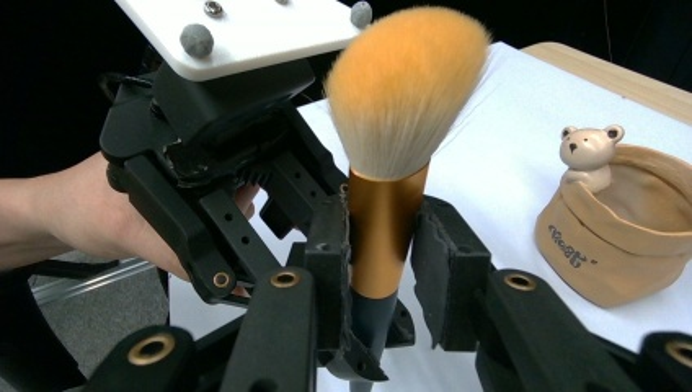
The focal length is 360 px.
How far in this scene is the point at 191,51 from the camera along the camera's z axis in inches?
3.63

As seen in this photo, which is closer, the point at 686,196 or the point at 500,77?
the point at 686,196

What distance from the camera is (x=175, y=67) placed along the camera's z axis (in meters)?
0.094

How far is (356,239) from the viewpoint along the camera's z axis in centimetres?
9.5

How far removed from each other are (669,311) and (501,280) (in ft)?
0.781

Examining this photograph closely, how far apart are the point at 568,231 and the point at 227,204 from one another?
20.4 cm

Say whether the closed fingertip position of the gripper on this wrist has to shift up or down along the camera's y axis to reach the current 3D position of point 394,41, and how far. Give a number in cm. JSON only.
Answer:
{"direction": "up", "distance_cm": 3.7}

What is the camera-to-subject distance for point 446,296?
74mm

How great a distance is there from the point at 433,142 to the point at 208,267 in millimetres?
90

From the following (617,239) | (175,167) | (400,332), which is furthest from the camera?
(617,239)

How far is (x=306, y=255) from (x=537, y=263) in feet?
0.786

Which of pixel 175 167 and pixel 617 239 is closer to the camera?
pixel 175 167

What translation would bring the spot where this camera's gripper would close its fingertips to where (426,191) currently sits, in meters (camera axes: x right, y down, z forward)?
(0.066, -0.010, 0.215)

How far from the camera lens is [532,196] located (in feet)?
0.993

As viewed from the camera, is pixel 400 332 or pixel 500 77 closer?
pixel 400 332

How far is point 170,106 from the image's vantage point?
120 mm

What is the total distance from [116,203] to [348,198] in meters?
0.112

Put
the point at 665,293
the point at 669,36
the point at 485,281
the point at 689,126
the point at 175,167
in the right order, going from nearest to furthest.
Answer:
1. the point at 485,281
2. the point at 175,167
3. the point at 665,293
4. the point at 689,126
5. the point at 669,36

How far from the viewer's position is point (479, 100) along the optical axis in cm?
42.4

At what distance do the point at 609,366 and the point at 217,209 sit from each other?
4.75 inches

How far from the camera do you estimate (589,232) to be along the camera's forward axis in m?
0.206

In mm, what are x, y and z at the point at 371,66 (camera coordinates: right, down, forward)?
(5, -25, 69)

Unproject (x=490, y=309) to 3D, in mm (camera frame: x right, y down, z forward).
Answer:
(27, 21, 65)

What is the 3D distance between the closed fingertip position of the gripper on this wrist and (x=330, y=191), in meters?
0.054

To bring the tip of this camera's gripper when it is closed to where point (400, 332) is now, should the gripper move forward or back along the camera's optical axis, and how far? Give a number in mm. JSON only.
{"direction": "forward", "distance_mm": 38}

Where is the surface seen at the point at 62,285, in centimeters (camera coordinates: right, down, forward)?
(-99.5, 31.5, 123.9)

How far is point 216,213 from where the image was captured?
13.2cm
